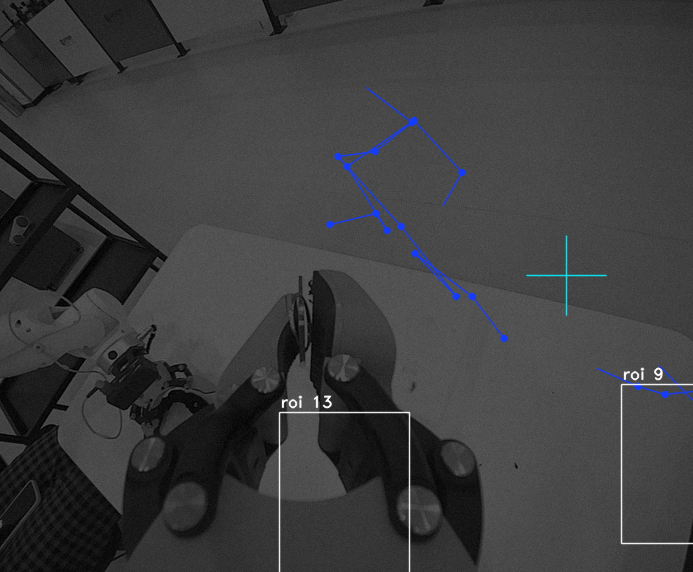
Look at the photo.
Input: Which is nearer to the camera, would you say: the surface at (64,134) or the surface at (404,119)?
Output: the surface at (404,119)
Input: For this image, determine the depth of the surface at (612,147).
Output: 135 centimeters
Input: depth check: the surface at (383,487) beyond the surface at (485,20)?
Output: no
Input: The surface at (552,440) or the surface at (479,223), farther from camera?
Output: the surface at (479,223)
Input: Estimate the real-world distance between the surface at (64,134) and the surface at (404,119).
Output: 405 centimeters
